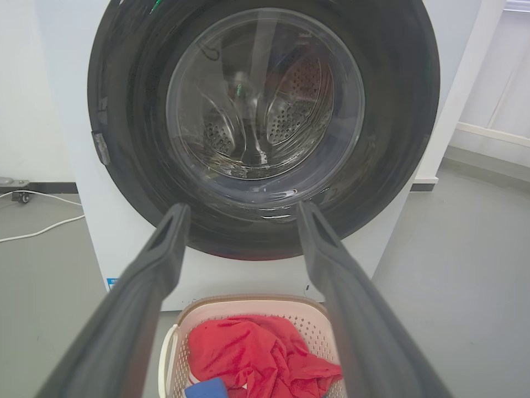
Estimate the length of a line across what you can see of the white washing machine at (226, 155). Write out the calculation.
Actual span ≈ 54.1 cm
Endpoints: (68, 155), (421, 155)
Apparent span = 421 − 68 = 353 px
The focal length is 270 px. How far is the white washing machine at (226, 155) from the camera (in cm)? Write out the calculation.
Distance = focal length × actual span ÷ apparent span = 270 × 54.1 ÷ 353 = 41.4 cm
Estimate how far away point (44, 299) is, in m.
0.664
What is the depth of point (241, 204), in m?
0.486
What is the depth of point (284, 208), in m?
0.481
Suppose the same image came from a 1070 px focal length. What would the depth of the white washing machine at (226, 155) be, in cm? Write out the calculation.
Distance = focal length × actual span ÷ apparent span = 1070 × 54.1 ÷ 353 = 164.0 cm
